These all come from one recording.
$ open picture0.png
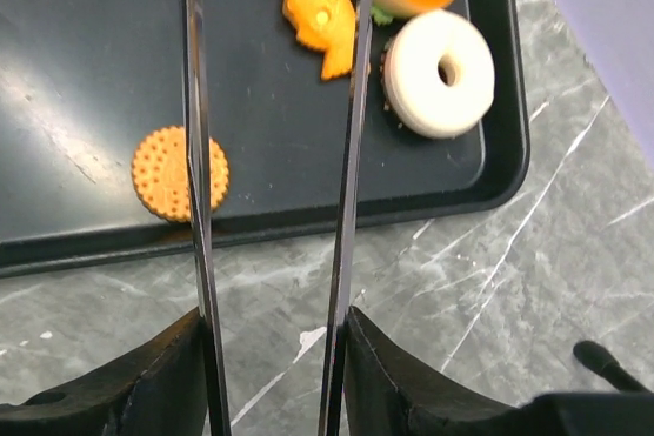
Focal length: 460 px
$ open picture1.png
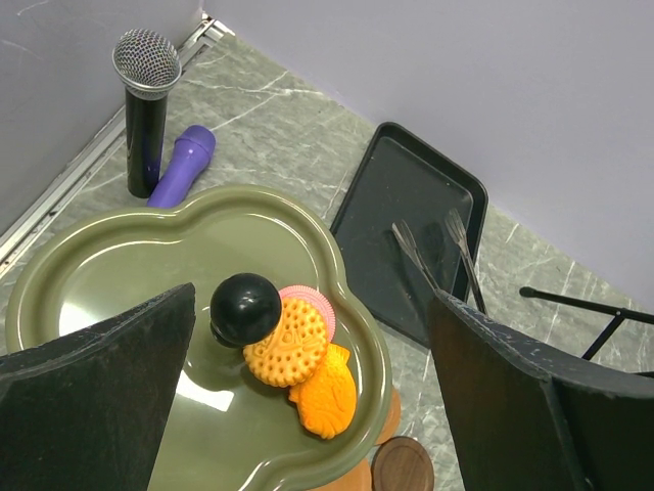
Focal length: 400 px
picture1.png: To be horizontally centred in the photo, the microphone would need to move right.
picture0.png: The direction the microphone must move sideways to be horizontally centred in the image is left.
